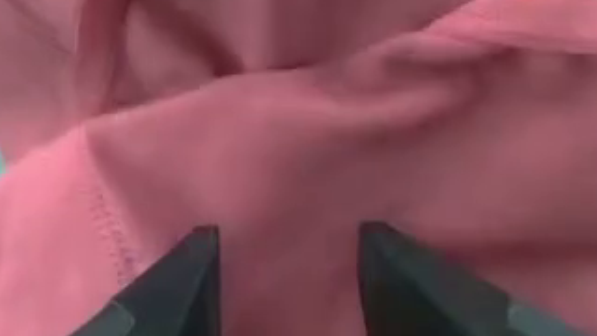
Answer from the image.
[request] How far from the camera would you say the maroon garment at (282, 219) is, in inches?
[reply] Around 3.9 inches.
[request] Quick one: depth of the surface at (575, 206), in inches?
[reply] Around 4.1 inches.
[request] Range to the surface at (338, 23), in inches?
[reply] Around 4.0 inches.
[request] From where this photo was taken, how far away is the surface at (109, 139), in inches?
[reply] Around 3.9 inches.
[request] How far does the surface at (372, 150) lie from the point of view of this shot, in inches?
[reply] Around 3.9 inches.
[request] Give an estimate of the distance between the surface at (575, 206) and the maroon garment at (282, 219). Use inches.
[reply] Around 1.9 inches.
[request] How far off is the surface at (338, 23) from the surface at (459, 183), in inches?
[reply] Around 1.3 inches.
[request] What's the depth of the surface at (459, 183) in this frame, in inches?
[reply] Around 4.0 inches.
